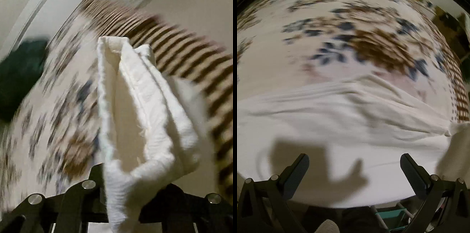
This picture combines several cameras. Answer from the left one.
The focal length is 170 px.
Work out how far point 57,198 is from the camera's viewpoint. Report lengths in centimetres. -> About 7.5 cm
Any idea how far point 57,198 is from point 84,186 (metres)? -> About 0.015 m
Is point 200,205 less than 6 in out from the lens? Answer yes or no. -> Yes
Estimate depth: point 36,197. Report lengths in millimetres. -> About 69 mm
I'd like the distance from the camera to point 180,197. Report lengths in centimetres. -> About 6.9 cm
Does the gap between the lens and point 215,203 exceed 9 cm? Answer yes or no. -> No
